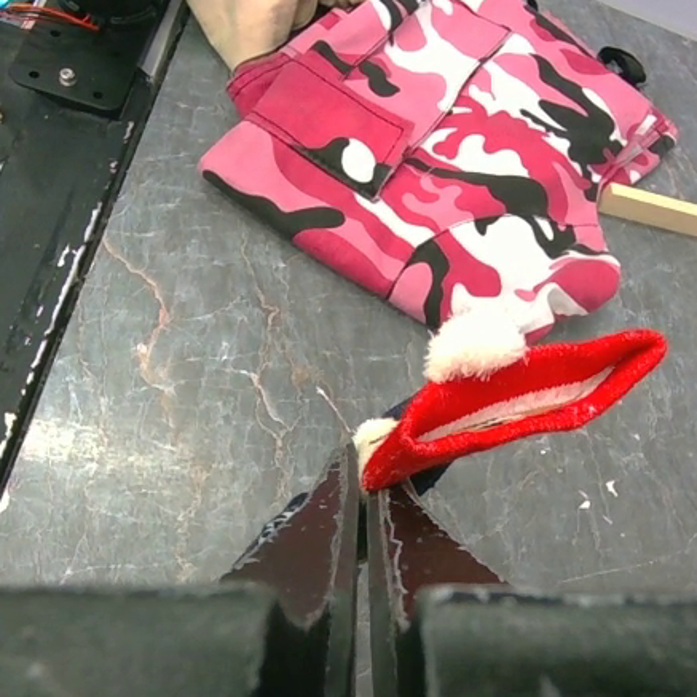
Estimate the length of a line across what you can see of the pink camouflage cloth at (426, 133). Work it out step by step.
Real span ~ 26.3 cm
Edges: (283, 47), (603, 239)
Apparent span = sqrt((603 - 283)**2 + (239 - 47)**2) = 373 px
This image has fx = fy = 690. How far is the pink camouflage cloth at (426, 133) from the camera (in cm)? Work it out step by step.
Depth = focal length * real span / apparent span = 690 * 26.3 / 373 = 48.7 cm
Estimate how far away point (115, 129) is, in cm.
45.0
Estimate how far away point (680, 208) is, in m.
0.549
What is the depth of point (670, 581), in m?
0.436
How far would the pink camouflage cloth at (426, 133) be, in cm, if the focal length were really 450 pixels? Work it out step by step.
Depth = focal length * real span / apparent span = 450 * 26.3 / 373 = 31.7 cm
